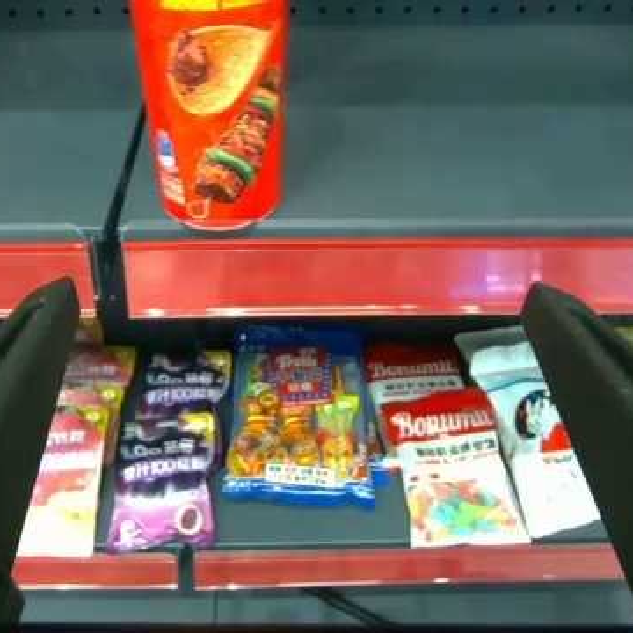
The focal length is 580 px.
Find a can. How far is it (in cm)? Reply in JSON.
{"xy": [210, 41], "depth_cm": 22.9}
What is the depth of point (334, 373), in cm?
69.5
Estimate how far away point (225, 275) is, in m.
0.29
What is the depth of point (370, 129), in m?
0.37
